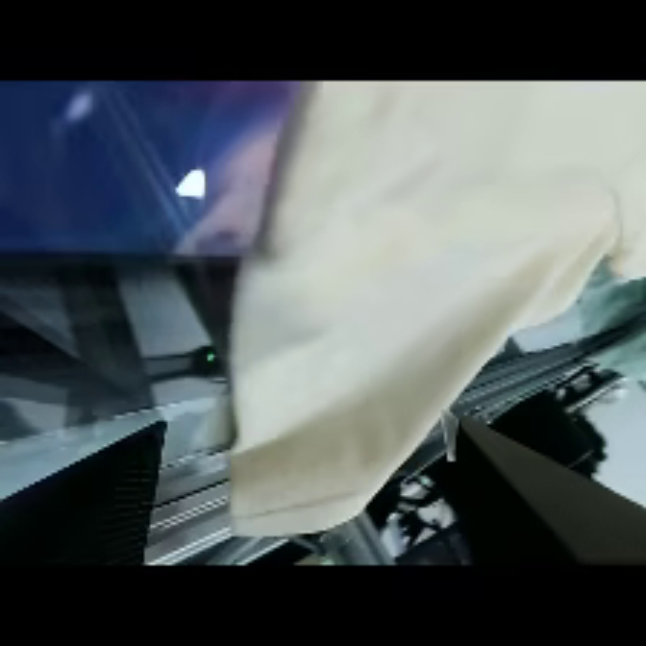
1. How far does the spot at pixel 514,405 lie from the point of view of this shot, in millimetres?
around 635 mm
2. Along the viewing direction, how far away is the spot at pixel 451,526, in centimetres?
around 12.0 cm
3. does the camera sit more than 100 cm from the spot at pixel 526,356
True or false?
false
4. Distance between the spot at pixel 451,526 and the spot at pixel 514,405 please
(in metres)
around 0.543 m
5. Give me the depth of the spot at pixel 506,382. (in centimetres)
around 53.4 cm
